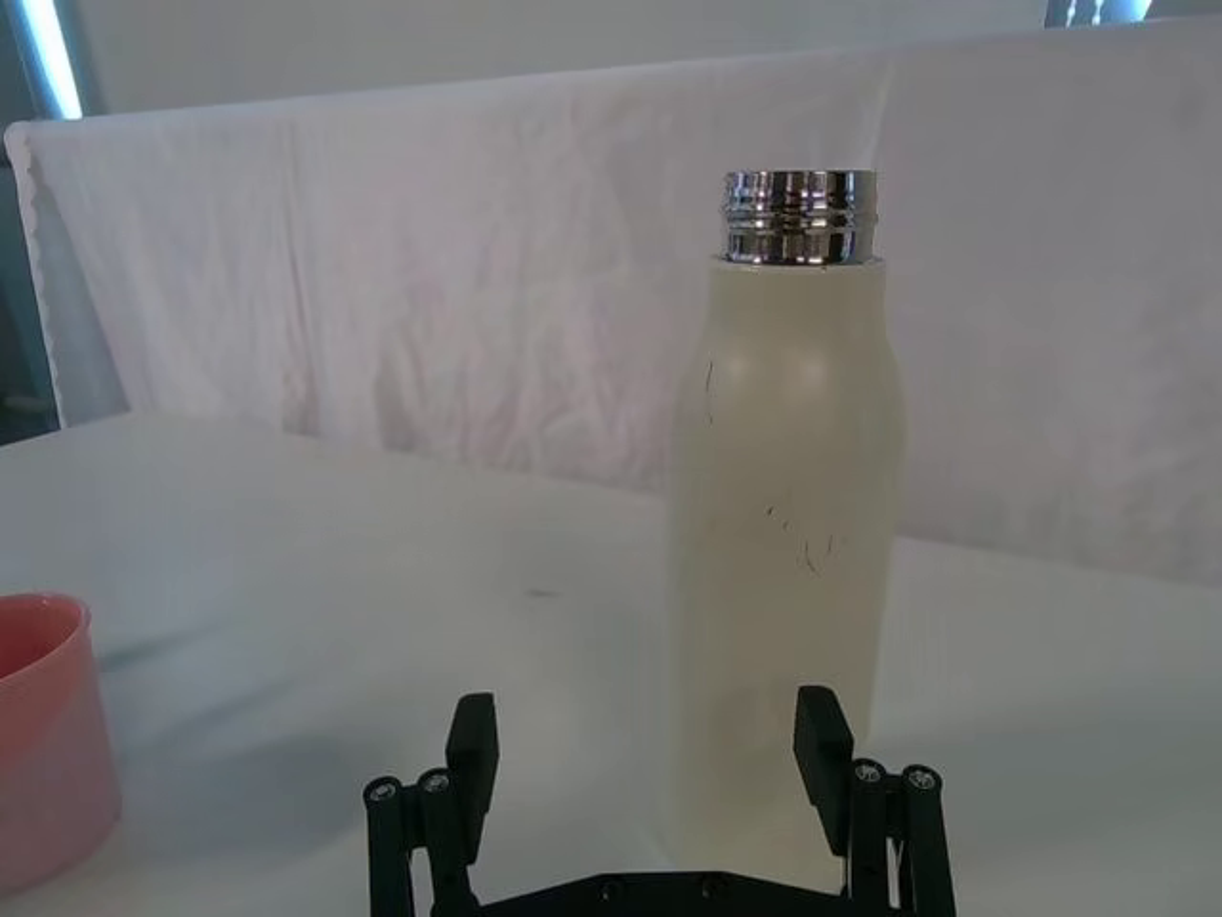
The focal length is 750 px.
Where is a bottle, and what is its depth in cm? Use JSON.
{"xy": [787, 447], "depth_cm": 18.8}
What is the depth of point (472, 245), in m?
0.641
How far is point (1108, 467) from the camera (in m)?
0.487
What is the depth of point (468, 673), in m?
0.370
